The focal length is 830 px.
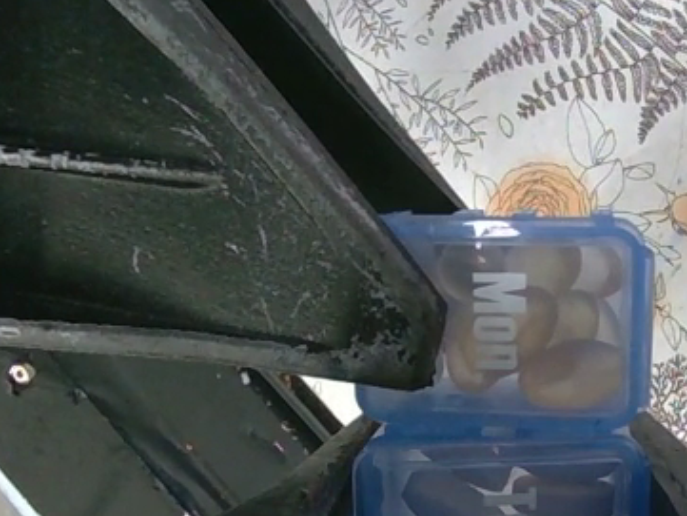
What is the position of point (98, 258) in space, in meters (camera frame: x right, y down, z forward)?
(-0.031, 0.000, 0.117)

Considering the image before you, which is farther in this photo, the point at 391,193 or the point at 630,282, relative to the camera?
the point at 391,193

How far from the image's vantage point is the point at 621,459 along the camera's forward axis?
0.106 meters

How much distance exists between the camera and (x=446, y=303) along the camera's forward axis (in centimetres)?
10.7

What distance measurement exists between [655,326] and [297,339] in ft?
0.676

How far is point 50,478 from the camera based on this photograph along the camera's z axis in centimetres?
38.7

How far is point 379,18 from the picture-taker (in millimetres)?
324

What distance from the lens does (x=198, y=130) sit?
0.109 m

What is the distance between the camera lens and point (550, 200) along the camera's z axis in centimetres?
29.5

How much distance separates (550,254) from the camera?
10.8 cm

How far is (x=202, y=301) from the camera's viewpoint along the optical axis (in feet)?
0.369

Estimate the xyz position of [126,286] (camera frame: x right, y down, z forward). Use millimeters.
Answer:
(-28, 4, 116)

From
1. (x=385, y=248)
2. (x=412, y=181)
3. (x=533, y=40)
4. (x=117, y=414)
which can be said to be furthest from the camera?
(x=117, y=414)

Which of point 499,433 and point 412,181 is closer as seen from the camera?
point 499,433

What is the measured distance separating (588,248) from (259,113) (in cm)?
4.5

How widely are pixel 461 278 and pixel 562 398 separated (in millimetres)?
21

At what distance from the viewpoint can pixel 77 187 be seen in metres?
0.116

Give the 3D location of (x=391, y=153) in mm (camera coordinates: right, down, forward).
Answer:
(8, -16, 133)

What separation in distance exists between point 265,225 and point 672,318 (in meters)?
0.211

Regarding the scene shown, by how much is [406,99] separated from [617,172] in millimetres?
85

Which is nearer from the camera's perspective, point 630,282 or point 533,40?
point 630,282

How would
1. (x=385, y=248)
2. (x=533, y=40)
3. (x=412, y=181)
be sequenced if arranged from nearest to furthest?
(x=385, y=248) < (x=412, y=181) < (x=533, y=40)
